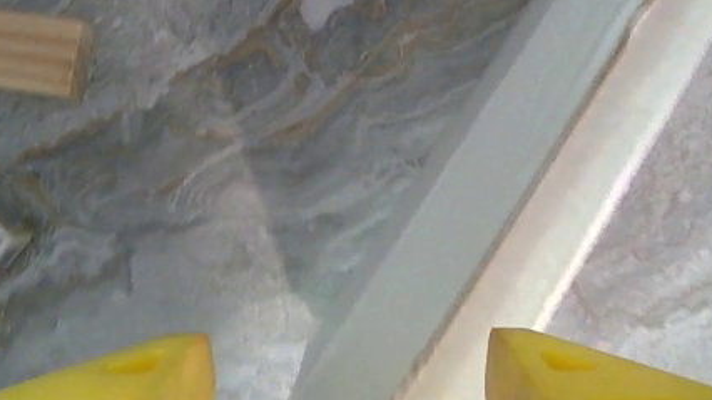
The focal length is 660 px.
If x were measured rightward from the left edge, which of the wooden block at (4, 49) and the image centre would have the higher x, the centre or the object?
(A) the centre (B) the object
A
Which border of the frame, left or right, lies nearest the wooden block at (4, 49)?
(A) right (B) left
B
